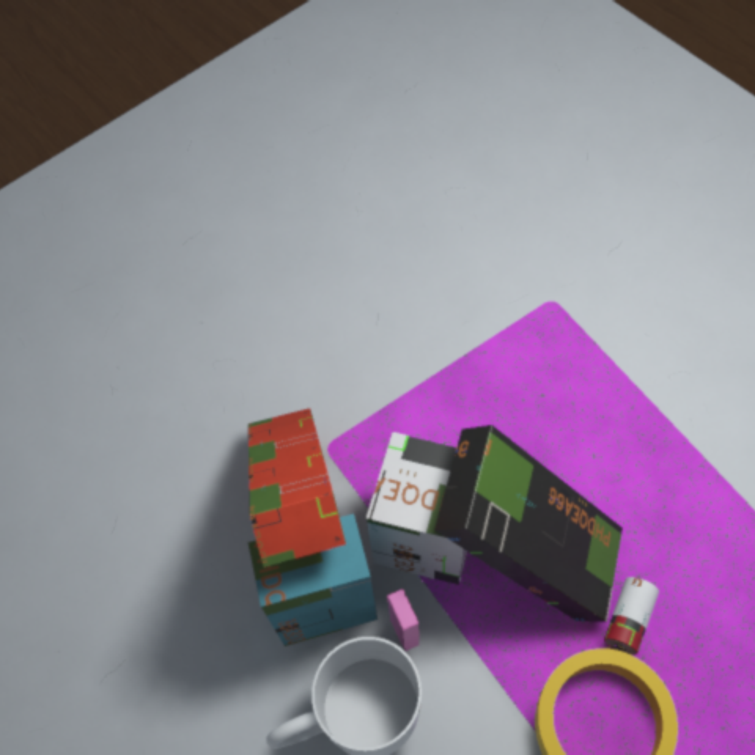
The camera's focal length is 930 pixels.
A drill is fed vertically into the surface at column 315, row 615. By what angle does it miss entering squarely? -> 90°.
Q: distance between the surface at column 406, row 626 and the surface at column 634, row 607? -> 7 inches.
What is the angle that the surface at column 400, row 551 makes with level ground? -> 90°.
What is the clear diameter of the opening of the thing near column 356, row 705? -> 3 inches.
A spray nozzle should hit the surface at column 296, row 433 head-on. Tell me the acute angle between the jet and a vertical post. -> 47°.
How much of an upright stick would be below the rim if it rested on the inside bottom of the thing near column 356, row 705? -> 2 inches.
